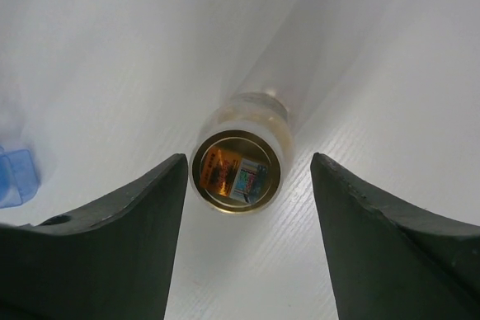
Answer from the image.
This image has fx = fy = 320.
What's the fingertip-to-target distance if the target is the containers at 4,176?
19.2 cm.
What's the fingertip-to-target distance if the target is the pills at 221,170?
2.1 cm.
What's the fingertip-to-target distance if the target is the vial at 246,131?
2.5 cm.
